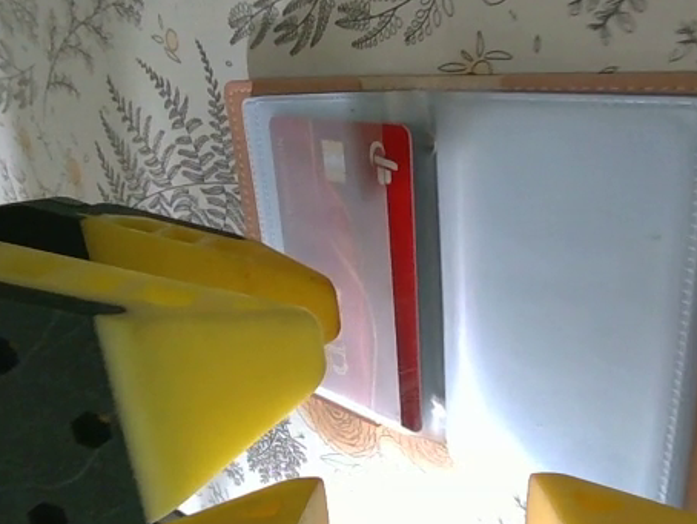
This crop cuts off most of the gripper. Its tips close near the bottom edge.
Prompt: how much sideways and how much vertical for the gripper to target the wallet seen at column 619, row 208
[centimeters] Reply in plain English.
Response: Before approaching the wallet seen at column 619, row 208, the arm must first move 3.7 centimeters to the right and 3.5 centimeters up.

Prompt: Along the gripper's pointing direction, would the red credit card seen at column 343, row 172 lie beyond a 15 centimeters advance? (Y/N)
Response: N

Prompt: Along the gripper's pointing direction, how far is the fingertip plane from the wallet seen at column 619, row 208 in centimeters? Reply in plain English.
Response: Moving straight along its axis, the tool tip reaches the level of the wallet seen at column 619, row 208 after 3.9 centimeters.

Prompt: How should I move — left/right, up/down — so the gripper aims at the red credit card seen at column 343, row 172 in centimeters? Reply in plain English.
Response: To line the gripper up with the red credit card seen at column 343, row 172, it should move 2.1 centimeters to the left and 2.9 centimeters up.

